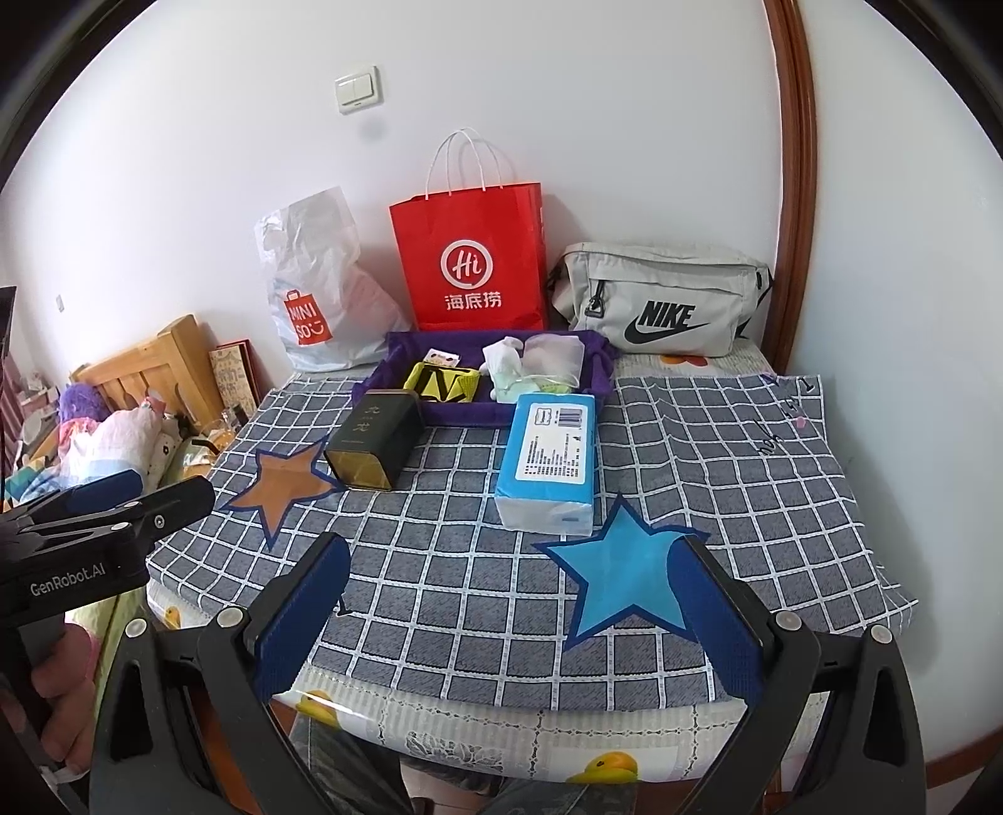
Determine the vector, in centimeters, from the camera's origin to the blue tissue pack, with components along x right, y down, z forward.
(3.1, 5.7, 34.0)

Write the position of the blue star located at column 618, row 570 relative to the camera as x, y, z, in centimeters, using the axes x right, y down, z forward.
(9.8, 12.9, 32.2)

